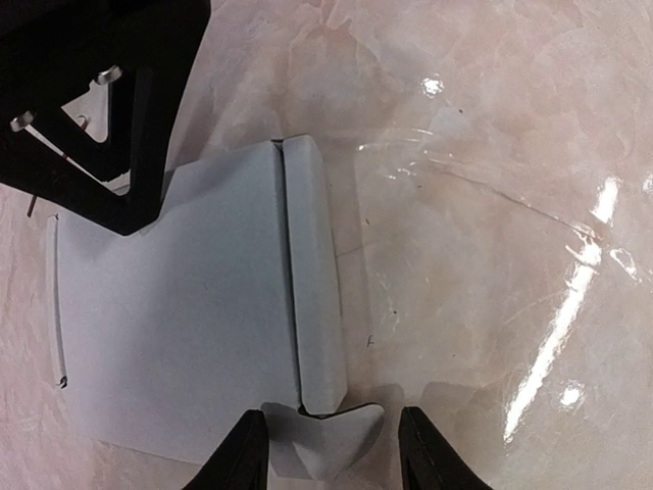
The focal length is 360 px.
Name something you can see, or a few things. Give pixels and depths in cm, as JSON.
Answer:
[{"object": "thin slit", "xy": [58, 316], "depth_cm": 12.7}, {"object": "paper box", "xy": [184, 306], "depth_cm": 10.7}, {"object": "table", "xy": [490, 184], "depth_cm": 10.9}]

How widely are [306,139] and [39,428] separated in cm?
26.1

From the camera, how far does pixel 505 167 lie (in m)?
0.107

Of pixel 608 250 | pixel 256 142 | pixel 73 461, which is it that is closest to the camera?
pixel 608 250

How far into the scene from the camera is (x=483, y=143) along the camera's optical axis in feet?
0.361

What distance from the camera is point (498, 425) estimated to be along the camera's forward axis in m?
0.100

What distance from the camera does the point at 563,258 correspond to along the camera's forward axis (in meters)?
0.099

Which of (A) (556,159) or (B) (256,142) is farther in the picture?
(B) (256,142)

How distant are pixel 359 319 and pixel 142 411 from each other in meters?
0.087

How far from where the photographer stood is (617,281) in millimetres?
93

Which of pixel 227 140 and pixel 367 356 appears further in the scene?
pixel 227 140

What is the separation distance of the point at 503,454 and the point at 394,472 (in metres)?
0.039

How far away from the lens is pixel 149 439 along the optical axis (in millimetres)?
109

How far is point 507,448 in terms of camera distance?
98 mm

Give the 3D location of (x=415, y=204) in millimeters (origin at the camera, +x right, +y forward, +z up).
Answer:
(29, 115, 13)

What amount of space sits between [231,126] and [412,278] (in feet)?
0.305

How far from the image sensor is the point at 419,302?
0.112 meters

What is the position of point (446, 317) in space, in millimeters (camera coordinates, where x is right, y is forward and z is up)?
(38, 109, -23)
